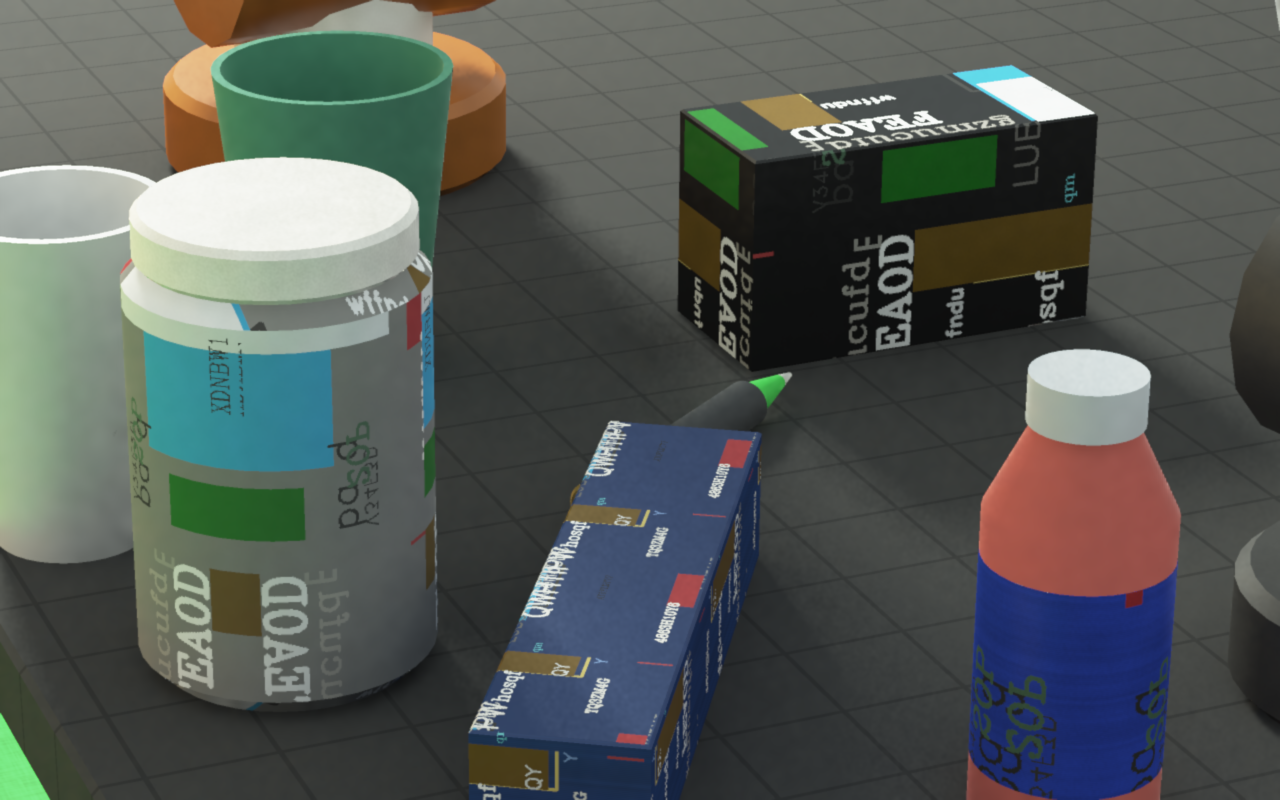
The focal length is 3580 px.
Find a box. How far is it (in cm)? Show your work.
Location: (884, 215)
Opposite edges: (678, 245), (1093, 190)
Apparent span = sqrt((1093 - 678)^2 + (245 - 190)^2) = 419 px
True span: about 14.3 cm
Depth = focal length * true span / apparent span = 3580 * 14.3 / 419 = 122.2 cm
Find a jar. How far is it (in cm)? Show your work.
Location: (281, 432)
Opposite edges: (274, 158), (283, 711)
Apparent span = sqrt((283 - 274)^2 + (711 - 158)^2) = 553 px
True span: about 15.1 cm
Depth = focal length * true span / apparent span = 3580 * 15.1 / 553 = 97.8 cm
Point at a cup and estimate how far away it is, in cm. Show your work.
Location: (64, 362)
Opposite edges: (77, 562), (78, 166)
Apparent span = sqrt((78 - 77)^2 + (562 - 166)^2) = 396 px
True span: about 11.8 cm
Depth = focal length * true span / apparent span = 3580 * 11.8 / 396 = 106.7 cm
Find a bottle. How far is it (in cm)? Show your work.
Location: (1075, 594)
Opposite edges: (977, 572), (1175, 582)
Apparent span = sqrt((1175 - 977)^2 + (582 - 572)^2) = 198 px
True span: about 4.9 cm
Depth = focal length * true span / apparent span = 3580 * 4.9 / 198 = 88.6 cm
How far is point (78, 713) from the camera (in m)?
0.971
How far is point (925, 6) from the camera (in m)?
1.585
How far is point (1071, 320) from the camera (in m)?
1.242
